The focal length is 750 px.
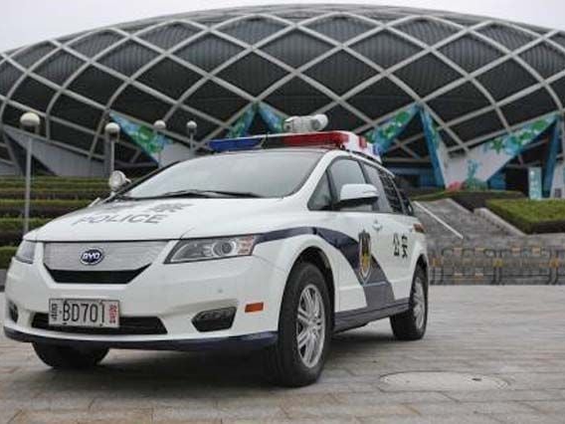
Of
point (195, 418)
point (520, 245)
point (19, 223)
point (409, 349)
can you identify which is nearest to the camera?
point (195, 418)

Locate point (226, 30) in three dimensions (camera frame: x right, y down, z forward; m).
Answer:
(-3.91, -12.62, 52.19)

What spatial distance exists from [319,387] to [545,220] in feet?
79.7

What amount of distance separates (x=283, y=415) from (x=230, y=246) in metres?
1.00

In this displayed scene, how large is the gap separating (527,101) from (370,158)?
4937cm

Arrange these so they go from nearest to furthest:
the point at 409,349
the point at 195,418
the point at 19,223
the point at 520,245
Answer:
the point at 195,418 → the point at 409,349 → the point at 19,223 → the point at 520,245

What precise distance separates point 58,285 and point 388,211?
334 centimetres

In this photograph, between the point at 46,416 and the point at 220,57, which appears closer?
the point at 46,416

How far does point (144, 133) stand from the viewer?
174 ft

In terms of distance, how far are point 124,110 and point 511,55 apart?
27242 millimetres

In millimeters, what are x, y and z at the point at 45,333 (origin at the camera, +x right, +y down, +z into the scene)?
(-1408, 723, 4436)

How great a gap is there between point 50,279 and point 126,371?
1.18 metres

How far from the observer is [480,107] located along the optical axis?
5299 centimetres

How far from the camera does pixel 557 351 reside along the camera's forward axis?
6.56 meters

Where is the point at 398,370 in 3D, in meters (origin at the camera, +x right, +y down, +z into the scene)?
(0.85, 1.16, 5.50)

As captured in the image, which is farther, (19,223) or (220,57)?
(220,57)

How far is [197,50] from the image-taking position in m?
51.4

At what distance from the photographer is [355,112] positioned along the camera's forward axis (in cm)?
5270

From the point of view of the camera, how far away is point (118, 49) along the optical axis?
2076 inches

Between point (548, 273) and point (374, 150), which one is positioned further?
point (548, 273)

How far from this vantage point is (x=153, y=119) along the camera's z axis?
53.9 metres

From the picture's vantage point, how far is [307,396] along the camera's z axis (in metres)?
4.41

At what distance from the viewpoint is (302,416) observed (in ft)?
12.8
